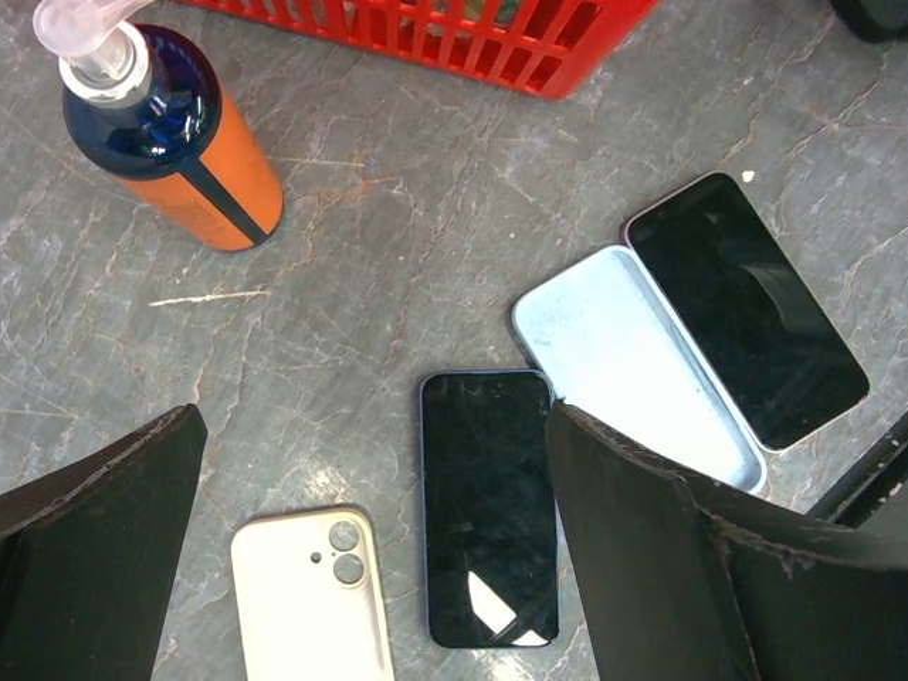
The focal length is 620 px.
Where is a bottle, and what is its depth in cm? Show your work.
Location: (153, 121)
Edges: (91, 159), (217, 81)
Apparent span = sqrt((217 - 91)**2 + (159 - 81)**2) = 148 px
Actual span ~ 5.2 cm
Depth = focal length * actual span / apparent span = 620 * 5.2 / 148 = 21.8 cm
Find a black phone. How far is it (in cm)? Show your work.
Location: (781, 358)
Edges: (670, 196), (823, 424)
Apparent span = sqrt((823 - 670)**2 + (424 - 196)**2) = 275 px
Actual span ~ 14.6 cm
Depth = focal length * actual span / apparent span = 620 * 14.6 / 275 = 32.9 cm
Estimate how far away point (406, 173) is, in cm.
34.7
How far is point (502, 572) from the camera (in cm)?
32.4
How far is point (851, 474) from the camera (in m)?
0.329
